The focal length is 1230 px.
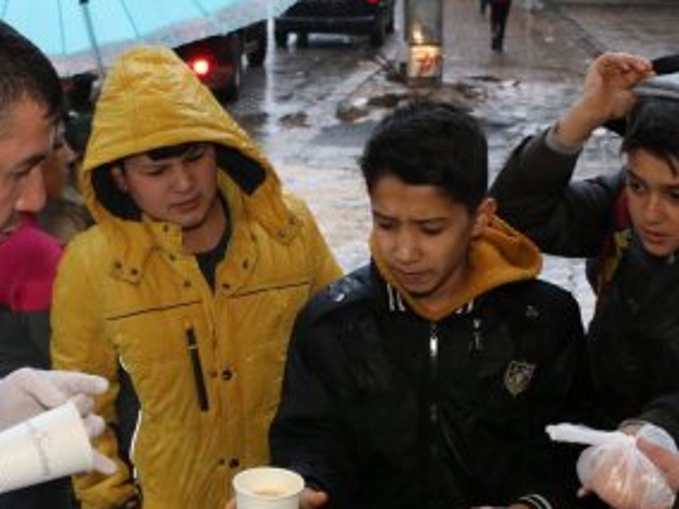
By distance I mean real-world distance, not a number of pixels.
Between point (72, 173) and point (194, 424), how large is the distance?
1.09 meters

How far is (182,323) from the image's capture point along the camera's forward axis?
2.79m

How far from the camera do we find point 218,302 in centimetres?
284

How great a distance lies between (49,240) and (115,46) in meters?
0.94

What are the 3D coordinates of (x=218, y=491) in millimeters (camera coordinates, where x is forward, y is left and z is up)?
(2855, 283, -553)

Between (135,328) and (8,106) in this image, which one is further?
(135,328)

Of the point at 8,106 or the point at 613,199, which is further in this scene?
the point at 613,199

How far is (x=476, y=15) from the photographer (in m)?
30.0

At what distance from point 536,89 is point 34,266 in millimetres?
14552

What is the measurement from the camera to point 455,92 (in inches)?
664

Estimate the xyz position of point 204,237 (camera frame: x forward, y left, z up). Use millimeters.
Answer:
(2918, 318, 38)

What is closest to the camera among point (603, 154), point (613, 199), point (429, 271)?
point (429, 271)

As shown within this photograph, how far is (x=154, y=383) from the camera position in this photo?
278 centimetres

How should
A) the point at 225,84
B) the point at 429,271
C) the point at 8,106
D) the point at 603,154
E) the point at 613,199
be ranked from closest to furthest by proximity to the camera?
the point at 8,106 < the point at 429,271 < the point at 613,199 < the point at 603,154 < the point at 225,84

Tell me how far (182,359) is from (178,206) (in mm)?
347

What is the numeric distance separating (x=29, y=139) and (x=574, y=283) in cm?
625

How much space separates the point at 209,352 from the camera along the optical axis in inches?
111

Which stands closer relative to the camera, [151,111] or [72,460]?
[72,460]

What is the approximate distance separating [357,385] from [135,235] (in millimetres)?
644

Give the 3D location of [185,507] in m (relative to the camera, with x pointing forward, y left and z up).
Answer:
(2.81, 0.36, -0.58)

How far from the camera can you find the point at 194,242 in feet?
9.54

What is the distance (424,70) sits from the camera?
17305 mm

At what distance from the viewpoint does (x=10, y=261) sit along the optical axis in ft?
10.0
